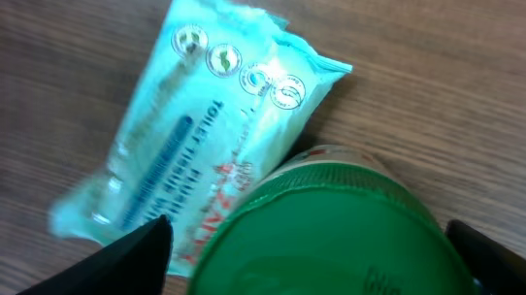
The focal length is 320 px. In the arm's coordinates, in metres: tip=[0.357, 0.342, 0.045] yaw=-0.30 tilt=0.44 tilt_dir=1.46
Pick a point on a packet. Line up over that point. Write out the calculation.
Packet: at (236, 82)
Where the gripper would land: (318, 192)
Offset right in the image ≈ -0.032 m
Offset up in the image ≈ 0.050 m
Image right, in the arm's axes = (cos(yaw), sin(yaw)) = (cos(-0.30), sin(-0.30)) = (0.955, -0.296)
Image up, in the arm's axes = (-sin(yaw), cos(yaw)) = (0.296, 0.955)
Move = offset right * image right + offset up * image up = -0.032 * (0.955, -0.296) + 0.050 * (0.296, 0.955) = (-0.016, 0.057) m
New position = tip + move = (0.357, 0.342) + (-0.016, 0.057) = (0.341, 0.399) m
Length of the move = sqrt((-0.016)^2 + 0.057^2) = 0.059 m
Lined up already (within 0.02 m)? 0.059 >= 0.02, so no
